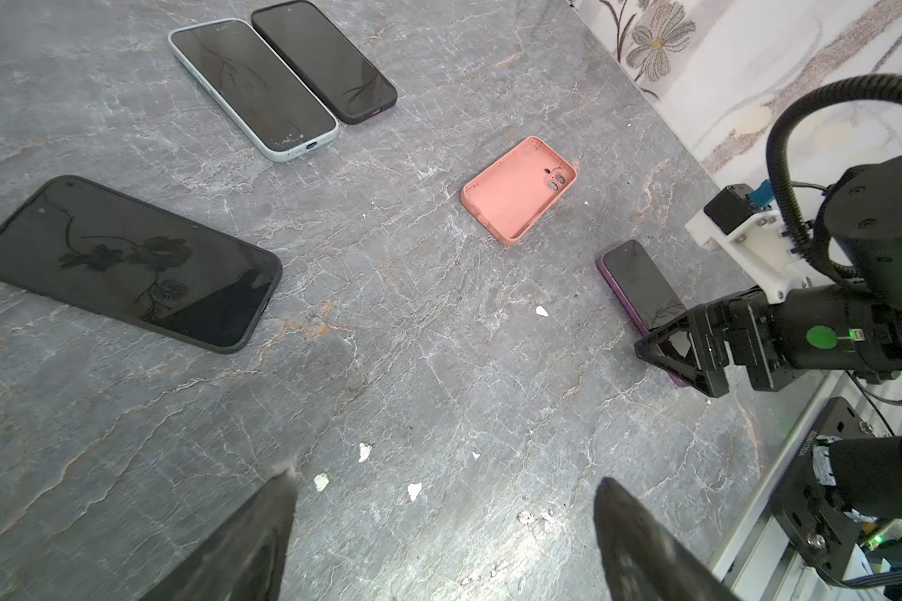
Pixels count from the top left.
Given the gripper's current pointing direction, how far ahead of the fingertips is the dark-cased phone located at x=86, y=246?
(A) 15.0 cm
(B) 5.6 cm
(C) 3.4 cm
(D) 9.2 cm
(A) 15.0 cm
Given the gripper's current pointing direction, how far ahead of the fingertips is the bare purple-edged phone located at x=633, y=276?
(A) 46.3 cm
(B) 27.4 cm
(B) 27.4 cm
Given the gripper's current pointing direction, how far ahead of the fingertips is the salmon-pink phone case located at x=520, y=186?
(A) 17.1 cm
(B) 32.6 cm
(B) 32.6 cm
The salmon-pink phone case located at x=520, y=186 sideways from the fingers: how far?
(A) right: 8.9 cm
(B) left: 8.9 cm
(A) right: 8.9 cm
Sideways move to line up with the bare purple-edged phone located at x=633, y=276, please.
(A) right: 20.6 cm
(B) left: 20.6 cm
(A) right: 20.6 cm
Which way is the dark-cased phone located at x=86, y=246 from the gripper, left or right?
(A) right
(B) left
(B) left
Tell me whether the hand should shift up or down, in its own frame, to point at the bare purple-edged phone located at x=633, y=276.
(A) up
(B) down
(B) down
